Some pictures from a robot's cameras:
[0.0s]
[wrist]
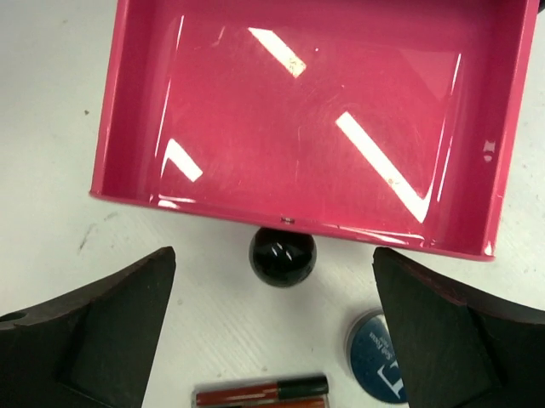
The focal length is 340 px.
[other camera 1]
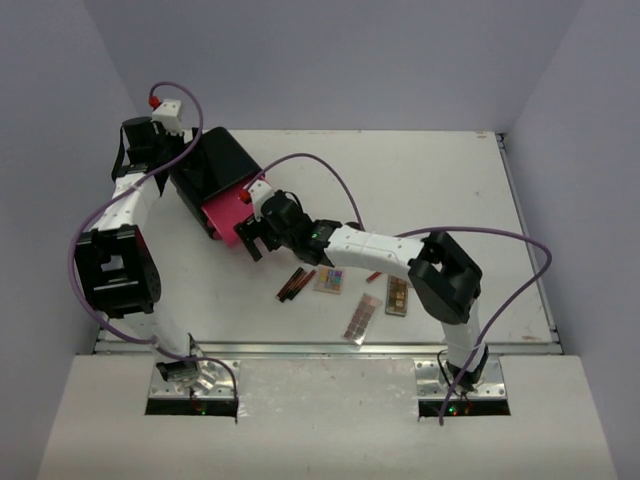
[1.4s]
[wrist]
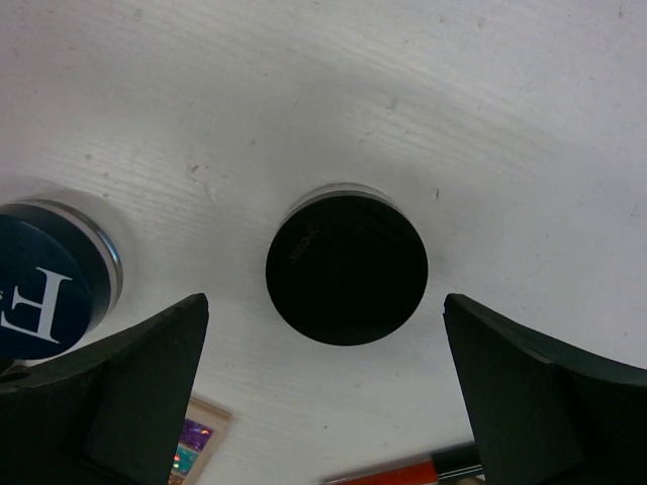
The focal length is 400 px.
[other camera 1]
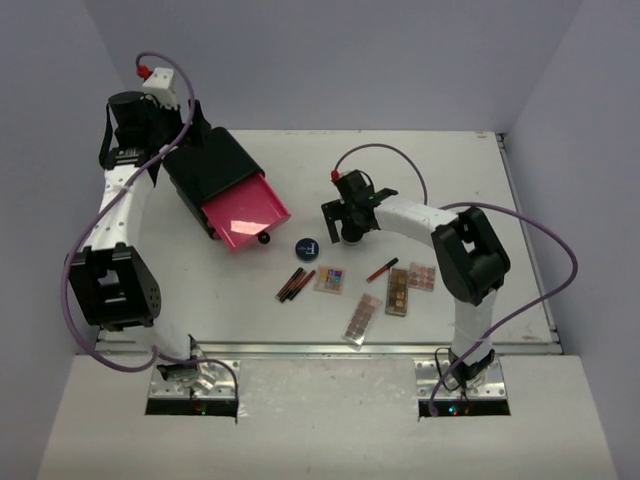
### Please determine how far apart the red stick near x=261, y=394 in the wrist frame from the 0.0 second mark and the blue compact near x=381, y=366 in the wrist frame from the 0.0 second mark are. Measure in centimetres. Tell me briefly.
They're about 9.1 cm apart.

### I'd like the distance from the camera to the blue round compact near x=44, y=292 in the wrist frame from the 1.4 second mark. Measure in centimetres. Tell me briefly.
Depth: 15.3 cm.

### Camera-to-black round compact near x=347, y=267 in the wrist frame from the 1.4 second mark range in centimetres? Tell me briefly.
Looks like 15.0 cm.

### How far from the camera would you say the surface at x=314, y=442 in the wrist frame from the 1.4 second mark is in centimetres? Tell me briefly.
About 21.1 cm.

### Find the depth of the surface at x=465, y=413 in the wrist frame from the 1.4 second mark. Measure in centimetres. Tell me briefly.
Close to 20.6 cm.

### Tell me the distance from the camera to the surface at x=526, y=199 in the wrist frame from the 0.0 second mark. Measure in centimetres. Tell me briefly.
28.2 cm.

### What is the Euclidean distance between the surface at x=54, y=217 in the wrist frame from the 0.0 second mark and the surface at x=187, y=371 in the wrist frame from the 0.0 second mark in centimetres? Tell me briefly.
Around 17.2 cm.

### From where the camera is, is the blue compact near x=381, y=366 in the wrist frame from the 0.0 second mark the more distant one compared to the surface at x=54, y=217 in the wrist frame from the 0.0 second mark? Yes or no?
No

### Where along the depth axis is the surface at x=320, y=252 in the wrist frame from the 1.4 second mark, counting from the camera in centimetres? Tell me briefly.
Around 14.8 cm.

